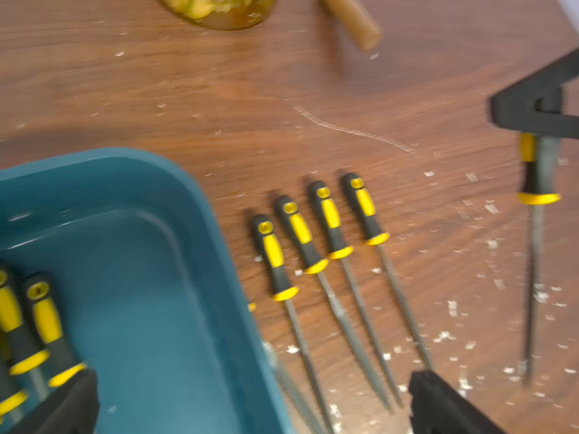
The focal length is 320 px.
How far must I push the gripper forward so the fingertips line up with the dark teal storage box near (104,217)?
Close to 0.129 m.
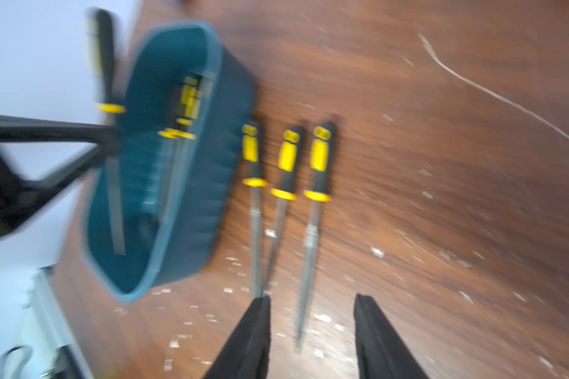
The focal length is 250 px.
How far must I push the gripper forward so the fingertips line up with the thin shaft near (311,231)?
Close to 0.104 m.
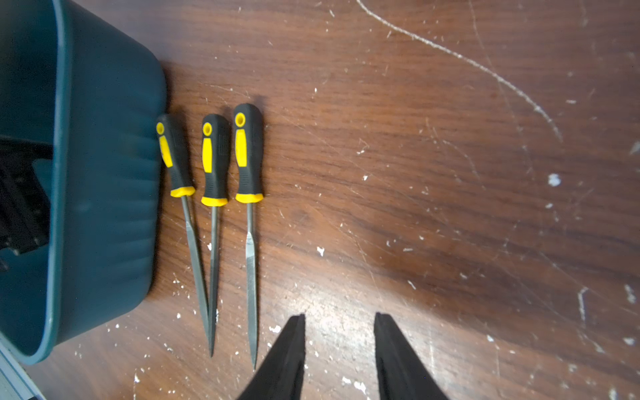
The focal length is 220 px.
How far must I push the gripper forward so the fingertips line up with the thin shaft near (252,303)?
Close to 0.054 m.
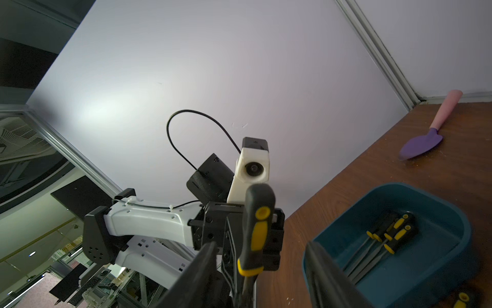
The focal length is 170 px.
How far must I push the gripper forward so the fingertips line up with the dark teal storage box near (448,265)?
Close to 0.070 m.
